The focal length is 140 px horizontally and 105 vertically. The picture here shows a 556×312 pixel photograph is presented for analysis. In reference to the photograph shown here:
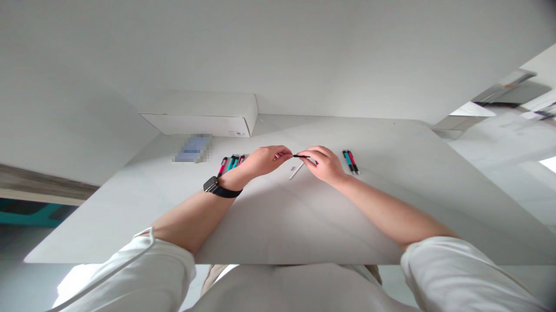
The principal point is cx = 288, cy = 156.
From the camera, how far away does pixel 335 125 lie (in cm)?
61.3

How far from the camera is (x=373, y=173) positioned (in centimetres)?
44.2

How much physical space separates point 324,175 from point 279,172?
161 millimetres

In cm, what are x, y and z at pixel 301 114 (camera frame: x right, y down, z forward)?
(6.3, -26.3, 63.4)

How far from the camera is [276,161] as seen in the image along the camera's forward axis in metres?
0.333

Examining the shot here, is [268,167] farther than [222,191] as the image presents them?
Yes

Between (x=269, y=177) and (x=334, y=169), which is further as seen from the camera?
(x=269, y=177)

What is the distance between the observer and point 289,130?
0.593m

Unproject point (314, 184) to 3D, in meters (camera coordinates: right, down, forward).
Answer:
(0.078, 0.112, 0.401)

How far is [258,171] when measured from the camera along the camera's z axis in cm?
30.2

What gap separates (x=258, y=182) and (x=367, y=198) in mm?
296

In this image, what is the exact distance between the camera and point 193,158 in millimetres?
454

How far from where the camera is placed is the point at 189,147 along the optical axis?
48.6 cm

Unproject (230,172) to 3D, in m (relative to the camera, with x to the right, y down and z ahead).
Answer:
(-0.128, 0.047, 0.295)

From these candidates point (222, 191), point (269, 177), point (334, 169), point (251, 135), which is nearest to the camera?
point (222, 191)

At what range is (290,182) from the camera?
16.27 inches

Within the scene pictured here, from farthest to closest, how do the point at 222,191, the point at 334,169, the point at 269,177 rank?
the point at 269,177
the point at 334,169
the point at 222,191

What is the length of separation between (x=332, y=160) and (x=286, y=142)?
0.267 metres

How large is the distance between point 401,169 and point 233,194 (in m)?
0.526

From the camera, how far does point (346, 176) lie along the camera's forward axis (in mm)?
333

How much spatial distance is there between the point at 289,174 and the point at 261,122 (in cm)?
36.7

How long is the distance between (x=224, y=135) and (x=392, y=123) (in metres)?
0.773

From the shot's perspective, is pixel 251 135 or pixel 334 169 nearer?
pixel 334 169
